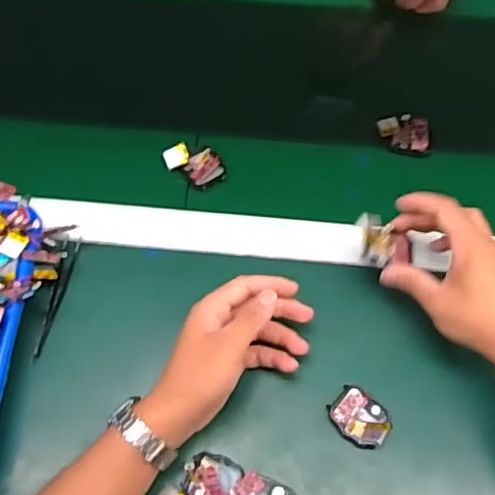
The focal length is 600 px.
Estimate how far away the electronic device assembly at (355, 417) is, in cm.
48.8
